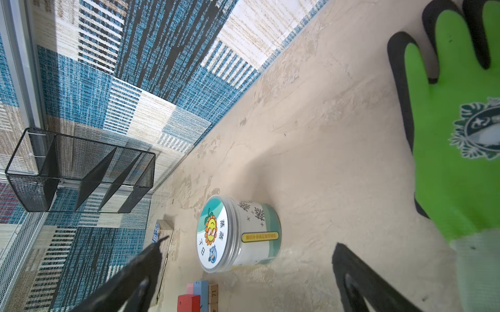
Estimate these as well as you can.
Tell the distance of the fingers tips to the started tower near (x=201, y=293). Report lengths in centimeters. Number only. 28
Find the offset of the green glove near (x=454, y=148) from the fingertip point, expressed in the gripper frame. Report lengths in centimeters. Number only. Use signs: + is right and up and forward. 15, 3, 5
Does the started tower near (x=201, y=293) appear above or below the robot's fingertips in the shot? below
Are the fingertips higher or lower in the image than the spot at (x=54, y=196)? lower
